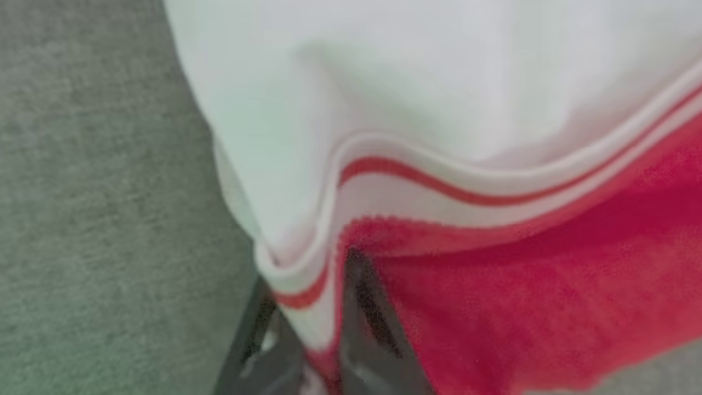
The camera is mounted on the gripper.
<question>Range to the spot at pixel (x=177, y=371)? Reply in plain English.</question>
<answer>From the lens, the spot at pixel (x=177, y=371) is about 3.5 inches away.</answer>
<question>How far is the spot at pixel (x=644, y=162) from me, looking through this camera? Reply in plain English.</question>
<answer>The z-distance from the camera to the spot at pixel (x=644, y=162) is 3.7 inches.</answer>
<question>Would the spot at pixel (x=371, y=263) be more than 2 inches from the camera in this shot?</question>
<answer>yep</answer>
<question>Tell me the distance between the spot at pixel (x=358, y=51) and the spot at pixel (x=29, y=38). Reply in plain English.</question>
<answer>As the crow flies, the spot at pixel (x=358, y=51) to the spot at pixel (x=29, y=38) is 1.8 inches.</answer>
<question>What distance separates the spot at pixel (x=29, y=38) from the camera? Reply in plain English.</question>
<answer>The distance from the camera to the spot at pixel (x=29, y=38) is 3.2 inches.</answer>
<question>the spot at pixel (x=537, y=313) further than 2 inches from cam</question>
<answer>yep</answer>
